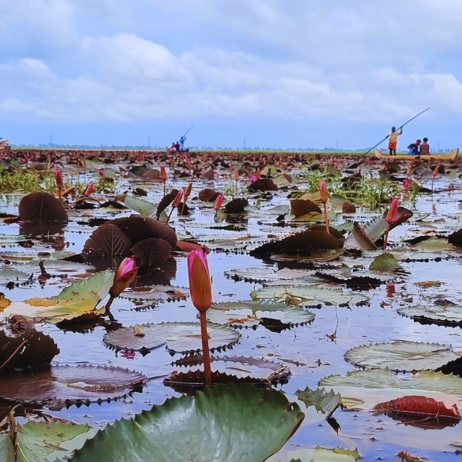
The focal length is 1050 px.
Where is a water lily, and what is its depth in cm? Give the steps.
Location: (201, 302)
Opposite edges: (195, 251), (209, 385)
Apparent span = √((209 - 195)² + (385 - 251)²) = 135 px
True span ≈ 15.5 cm
Depth = focal length · true span / apparent span = 1050 · 15.5 / 135 = 120.6 cm
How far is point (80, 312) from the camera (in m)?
1.960
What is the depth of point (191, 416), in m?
1.096
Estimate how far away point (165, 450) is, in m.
1.068
